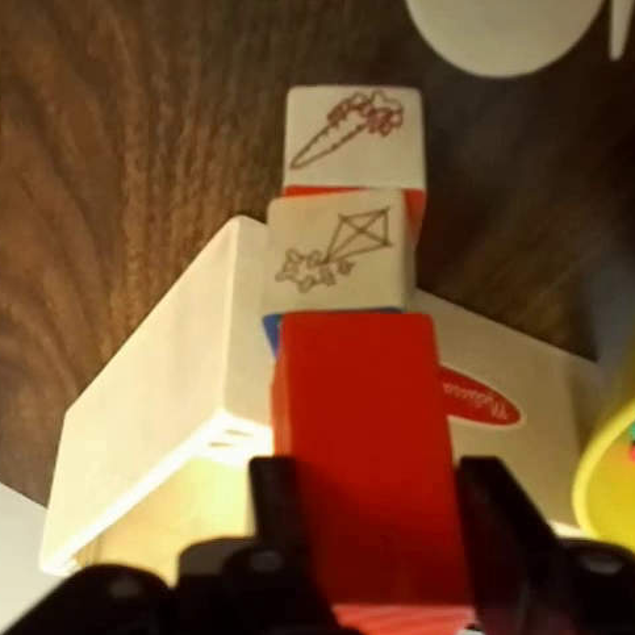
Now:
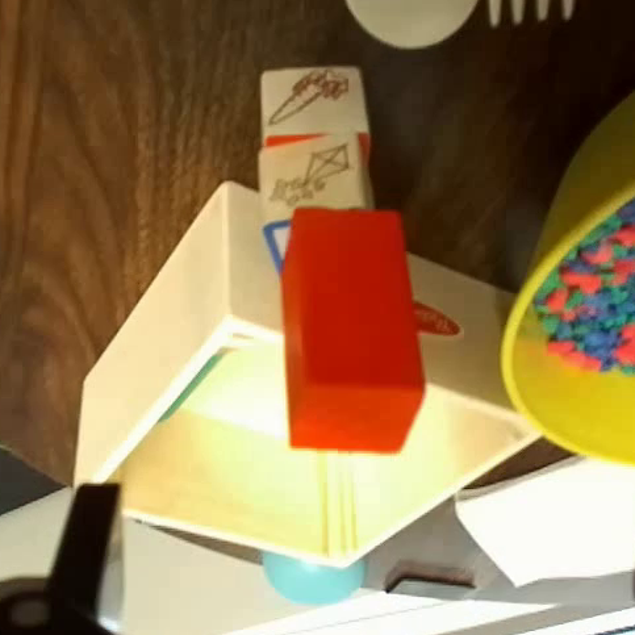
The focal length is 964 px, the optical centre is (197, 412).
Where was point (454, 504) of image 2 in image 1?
hidden
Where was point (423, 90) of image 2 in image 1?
[504, 125]
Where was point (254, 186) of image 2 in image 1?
[274, 222]
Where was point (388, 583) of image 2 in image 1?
hidden
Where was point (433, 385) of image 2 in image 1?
hidden
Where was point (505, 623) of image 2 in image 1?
hidden
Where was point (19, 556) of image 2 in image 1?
hidden
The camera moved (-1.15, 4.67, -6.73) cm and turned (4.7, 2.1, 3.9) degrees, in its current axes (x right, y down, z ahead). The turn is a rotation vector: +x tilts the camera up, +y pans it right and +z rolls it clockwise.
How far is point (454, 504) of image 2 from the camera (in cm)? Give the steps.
In image 1: hidden, so can't triangulate
Depth by eye ≈ 51.5 cm
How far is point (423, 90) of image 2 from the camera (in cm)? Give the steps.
In image 1: (504, 125)
Lens distortion: small
Without the rotation = (504, 125) rotated by (-4.7, -2.1, -3.9) degrees = (443, 193)
Disparity in y = 193 - 90 = 103 px
Pixels from centre = 193 - 412 = -219 px
Depth = (focal length * move down - pixels from centre * move ahead) / disparity = (964 * 4.67 - (-219) * (-6.73)) / 103 = (4501.88 - 1473.87) / 103 = 3028.01 / 103 = 29.4 cm
